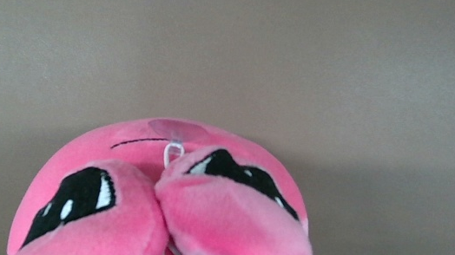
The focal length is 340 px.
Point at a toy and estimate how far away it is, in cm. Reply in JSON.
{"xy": [107, 219], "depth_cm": 10.8}
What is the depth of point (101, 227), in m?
0.106
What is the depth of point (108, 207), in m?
0.111
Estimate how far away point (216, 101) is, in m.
0.267
